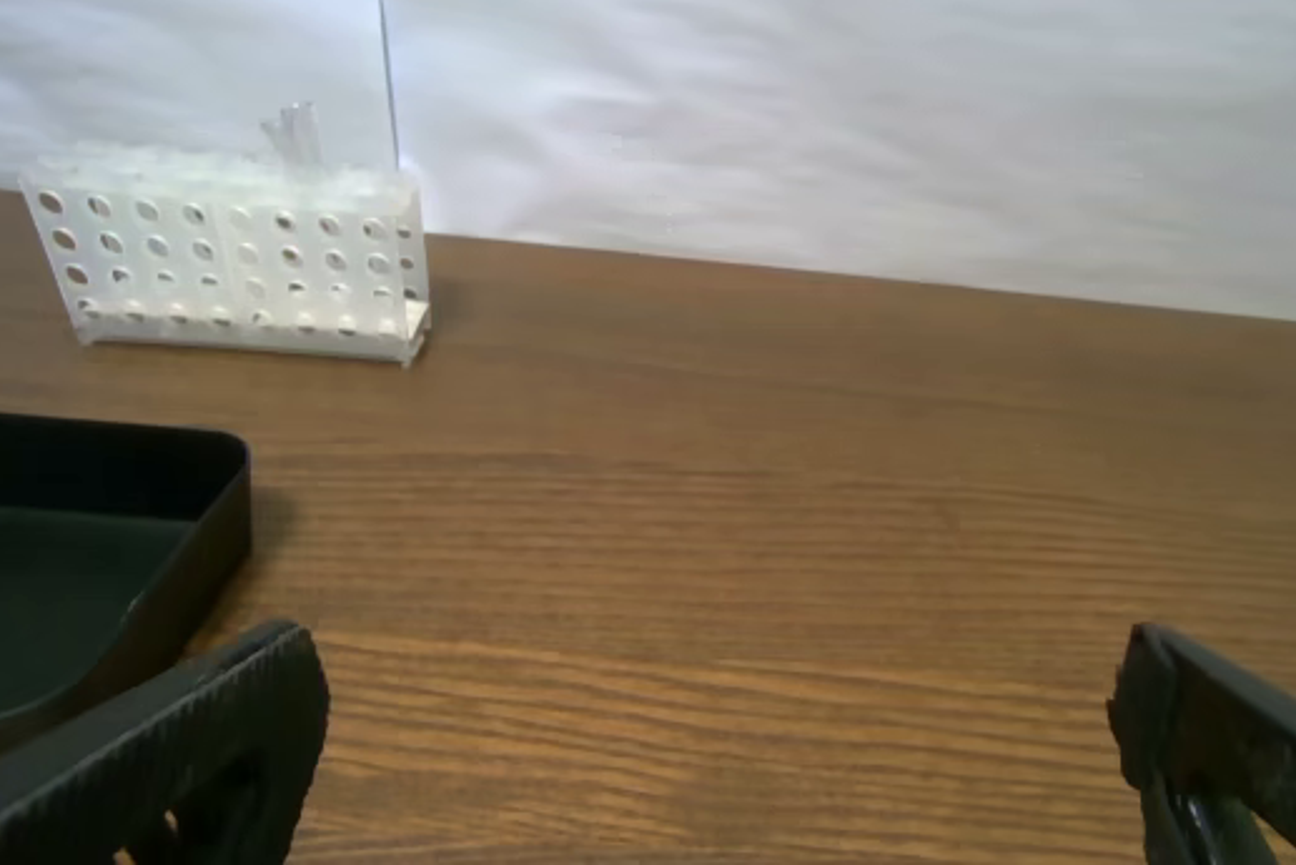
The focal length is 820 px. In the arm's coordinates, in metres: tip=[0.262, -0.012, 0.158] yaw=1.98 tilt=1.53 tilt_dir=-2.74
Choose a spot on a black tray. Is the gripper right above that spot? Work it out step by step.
Black tray: pixel (81, 515)
Going straight down, the gripper lands: below the picture
Offset right in the picture ≈ -0.250 m
Offset up in the picture ≈ 0.195 m
Picture right, in the arm's axes = (cos(yaw), sin(yaw)) = (cos(1.98), sin(1.98)) = (-0.398, 0.917)
Picture up, in the arm's axes = (-sin(yaw), cos(yaw)) = (-0.917, -0.398)
Move = offset right × picture right + offset up × picture up = -0.250 × (-0.398, 0.917) + 0.195 × (-0.917, -0.398) = (-0.079, -0.307) m
Target = tip + move = (0.262, -0.012) + (-0.079, -0.307) = (0.183, -0.319) m
Distance to move = √((-0.079)² + (-0.307)²) = 0.317 m
Lined up (within 0.02 m)? 0.317 ≥ 0.02, so no
